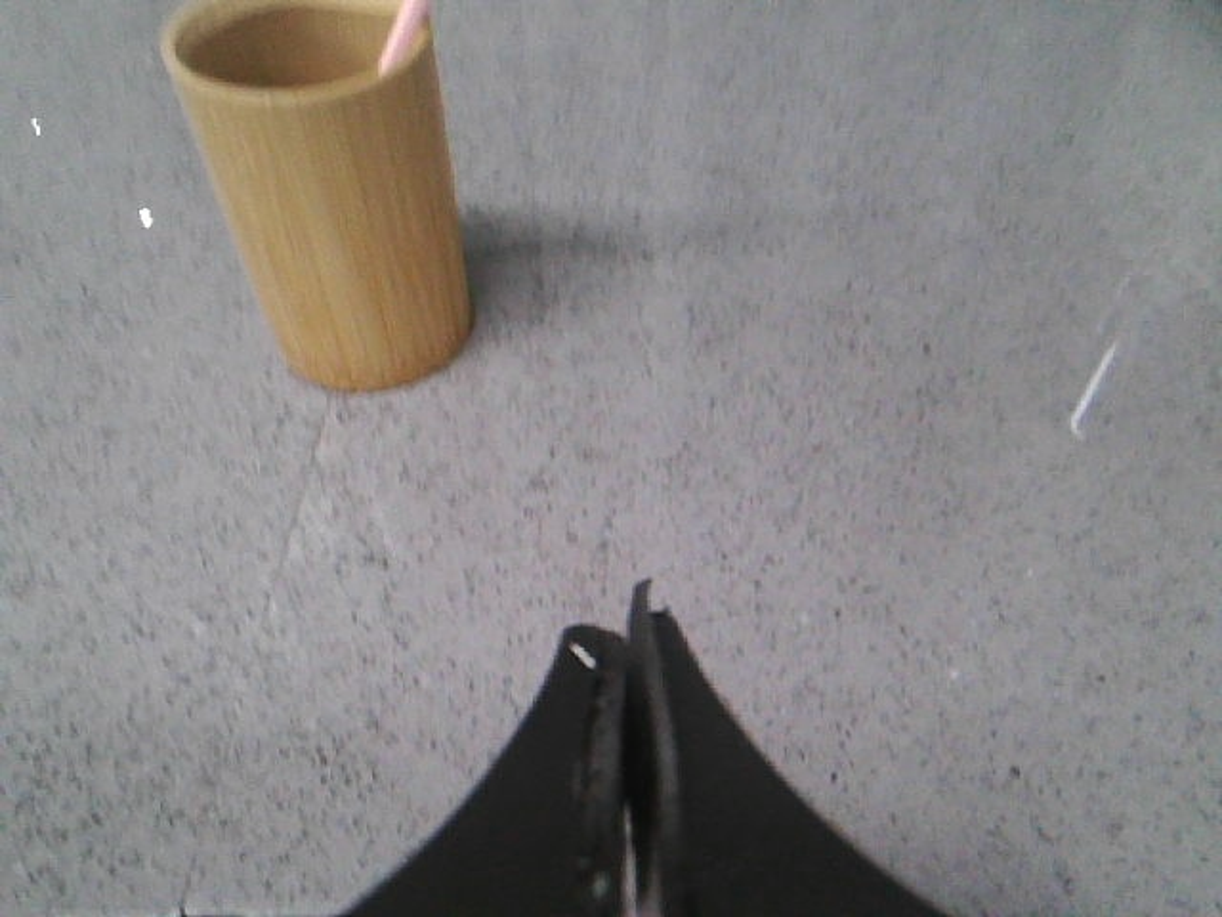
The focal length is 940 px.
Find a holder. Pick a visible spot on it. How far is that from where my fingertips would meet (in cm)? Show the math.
Where the fingertips would meet: pixel (629, 694), depth ≈ 11.7 cm
Holder: pixel (335, 201), depth ≈ 29.7 cm
Forward = object depth - fingertip depth = 29.7 - 11.7 = 18.0 cm
Right of the fingertips ≈ -8.8 cm
Down from the fingertips ≈ -10.6 cm
Straight-line distance = sqrt(forward^2 + right^2 + down^2) = sqrt(18.0^2 + (-8.8)^2 + (-10.6)^2) = 22.7 cm
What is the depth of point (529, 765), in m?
0.081
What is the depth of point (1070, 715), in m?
0.286
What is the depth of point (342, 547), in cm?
32.6
